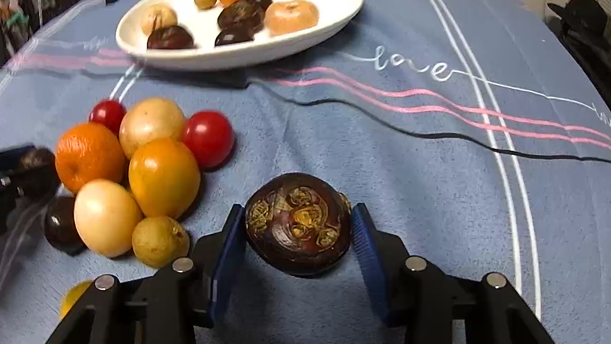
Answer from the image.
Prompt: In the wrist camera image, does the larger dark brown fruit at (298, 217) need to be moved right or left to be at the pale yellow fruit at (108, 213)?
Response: left

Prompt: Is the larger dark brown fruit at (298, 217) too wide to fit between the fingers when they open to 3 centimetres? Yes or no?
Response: yes

